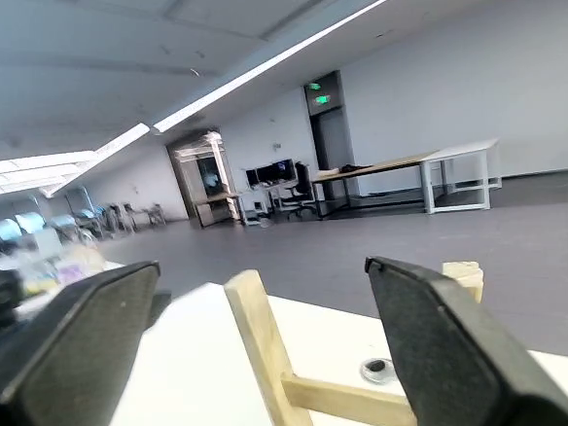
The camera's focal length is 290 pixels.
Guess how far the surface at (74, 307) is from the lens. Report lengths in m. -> The surface at (74, 307) sits about 0.059 meters away.
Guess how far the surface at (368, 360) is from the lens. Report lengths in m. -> The surface at (368, 360) sits about 0.412 meters away.
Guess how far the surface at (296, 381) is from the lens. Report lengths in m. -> The surface at (296, 381) sits about 0.200 meters away.
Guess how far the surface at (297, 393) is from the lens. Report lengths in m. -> The surface at (297, 393) sits about 0.199 meters away.
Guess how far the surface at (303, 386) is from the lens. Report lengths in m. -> The surface at (303, 386) sits about 0.197 meters away.
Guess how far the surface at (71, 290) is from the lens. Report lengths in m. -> The surface at (71, 290) sits about 0.067 meters away.
